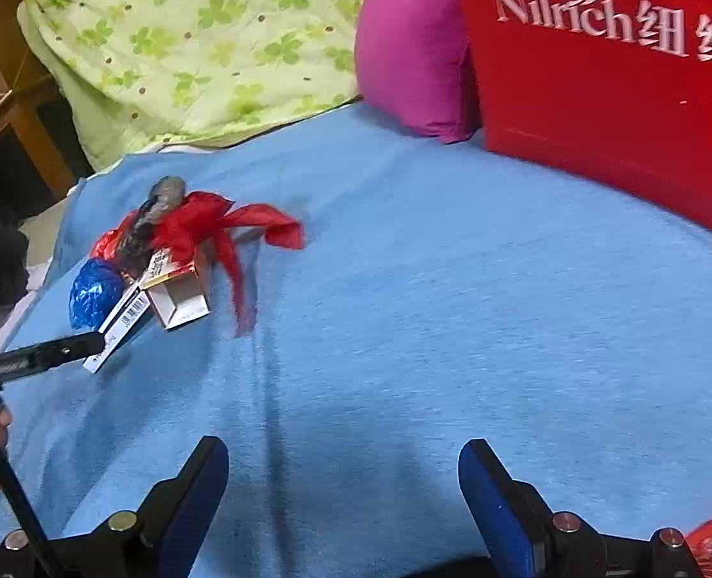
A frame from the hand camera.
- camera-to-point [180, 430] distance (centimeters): 23.9
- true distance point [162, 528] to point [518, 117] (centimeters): 41.3
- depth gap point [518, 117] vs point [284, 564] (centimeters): 18.6
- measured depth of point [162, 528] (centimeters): 6.6
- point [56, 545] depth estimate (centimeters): 5.4
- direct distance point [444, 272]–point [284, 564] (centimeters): 21.8
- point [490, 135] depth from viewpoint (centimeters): 39.4
